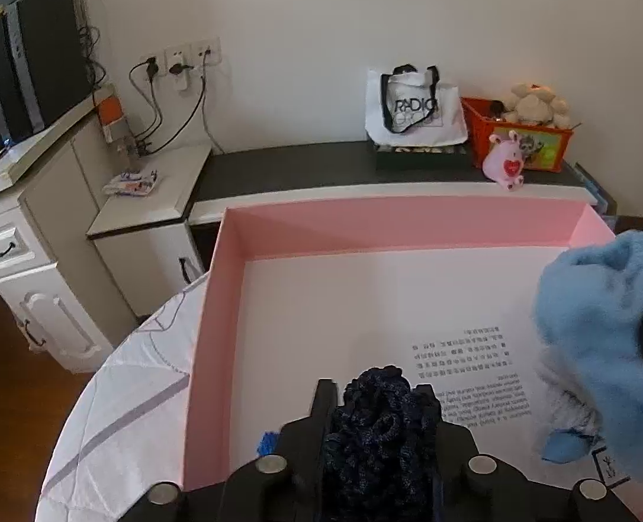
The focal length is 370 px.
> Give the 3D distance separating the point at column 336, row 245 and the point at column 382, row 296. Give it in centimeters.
6 cm
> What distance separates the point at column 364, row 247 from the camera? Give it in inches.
11 in
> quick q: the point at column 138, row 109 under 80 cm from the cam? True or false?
false
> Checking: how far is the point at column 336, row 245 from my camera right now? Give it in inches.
11 in
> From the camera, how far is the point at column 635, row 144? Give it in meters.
1.24 m
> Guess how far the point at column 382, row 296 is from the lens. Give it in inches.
9 in
